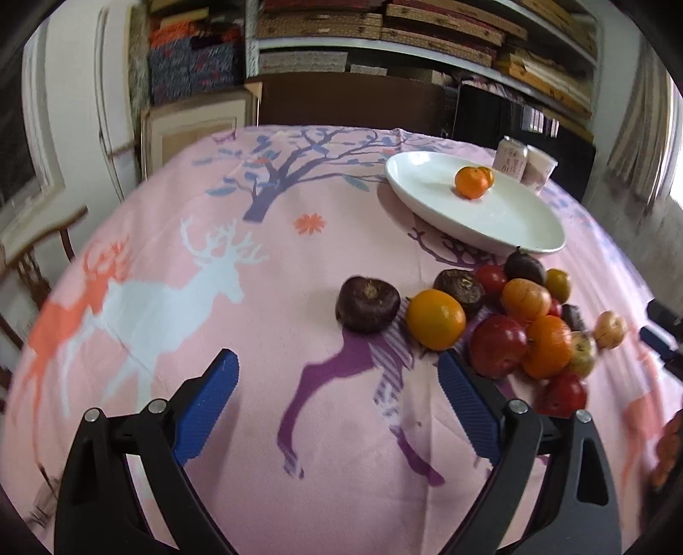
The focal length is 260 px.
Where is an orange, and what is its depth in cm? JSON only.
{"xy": [435, 319], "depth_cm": 15.3}
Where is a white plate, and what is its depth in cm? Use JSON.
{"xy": [508, 218], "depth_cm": 29.8}
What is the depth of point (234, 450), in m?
0.112
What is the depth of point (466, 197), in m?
0.325
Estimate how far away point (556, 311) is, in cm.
16.3
